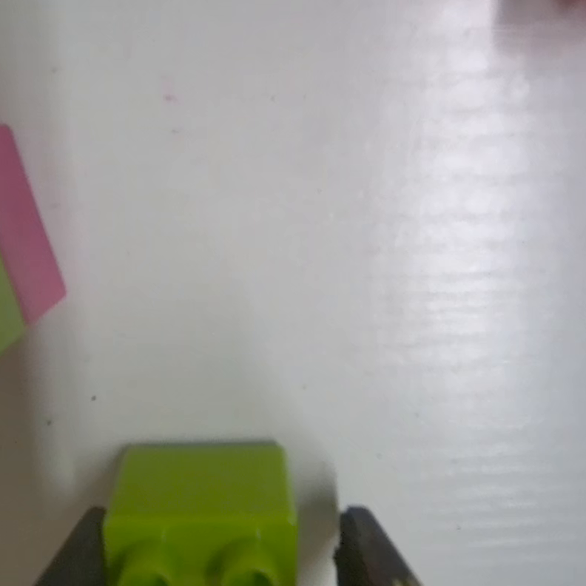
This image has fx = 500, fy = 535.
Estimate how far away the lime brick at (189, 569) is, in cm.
8.1
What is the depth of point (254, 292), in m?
0.096
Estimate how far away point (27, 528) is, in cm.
10.4
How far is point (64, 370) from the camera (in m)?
0.098
